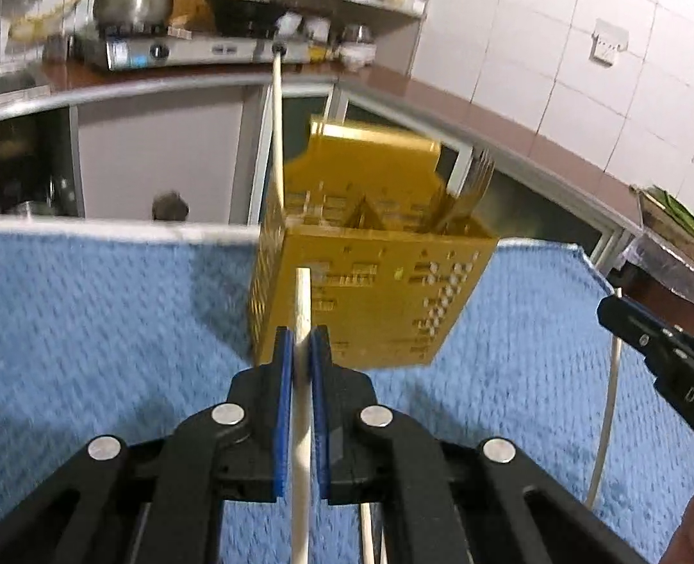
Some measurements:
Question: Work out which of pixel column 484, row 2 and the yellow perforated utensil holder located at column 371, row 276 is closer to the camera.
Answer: The yellow perforated utensil holder located at column 371, row 276 is nearer.

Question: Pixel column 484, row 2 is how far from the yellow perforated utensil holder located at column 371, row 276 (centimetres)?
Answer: approx 166.6 centimetres

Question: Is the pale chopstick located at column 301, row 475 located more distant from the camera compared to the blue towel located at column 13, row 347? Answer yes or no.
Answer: No.

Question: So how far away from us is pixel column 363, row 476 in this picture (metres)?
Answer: 0.068 metres, roughly.

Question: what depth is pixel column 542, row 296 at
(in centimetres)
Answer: Looks like 47.7 centimetres.

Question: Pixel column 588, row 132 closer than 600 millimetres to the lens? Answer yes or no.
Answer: No.

